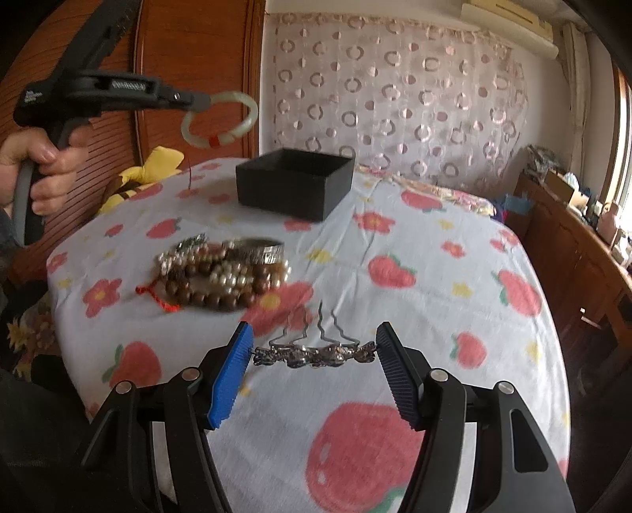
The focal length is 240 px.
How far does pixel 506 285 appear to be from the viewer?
0.219 m

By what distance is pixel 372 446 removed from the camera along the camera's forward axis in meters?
0.107

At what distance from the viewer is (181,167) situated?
0.926 meters

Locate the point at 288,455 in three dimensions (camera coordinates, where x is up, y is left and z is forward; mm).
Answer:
(-103, 14, 102)

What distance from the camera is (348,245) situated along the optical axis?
259mm

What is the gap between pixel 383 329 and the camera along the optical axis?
10.9 centimetres

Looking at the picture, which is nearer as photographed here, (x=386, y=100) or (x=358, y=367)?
(x=358, y=367)

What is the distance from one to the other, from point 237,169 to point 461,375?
32.2cm

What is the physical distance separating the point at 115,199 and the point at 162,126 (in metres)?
0.445

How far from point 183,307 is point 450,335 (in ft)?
0.718

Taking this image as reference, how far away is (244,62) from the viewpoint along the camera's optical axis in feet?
3.120

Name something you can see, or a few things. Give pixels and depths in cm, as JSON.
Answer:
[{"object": "metal hair comb", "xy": [314, 354], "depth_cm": 11.2}, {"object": "black box", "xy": [294, 186], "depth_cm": 27.0}]

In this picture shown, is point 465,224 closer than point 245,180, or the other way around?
point 245,180

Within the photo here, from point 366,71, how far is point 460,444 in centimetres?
224.3

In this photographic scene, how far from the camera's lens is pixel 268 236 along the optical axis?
0.860ft

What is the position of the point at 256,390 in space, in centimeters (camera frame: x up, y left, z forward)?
(-7.7, 3.6, 13.3)

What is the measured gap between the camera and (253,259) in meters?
0.191

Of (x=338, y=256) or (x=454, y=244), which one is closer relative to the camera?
(x=338, y=256)
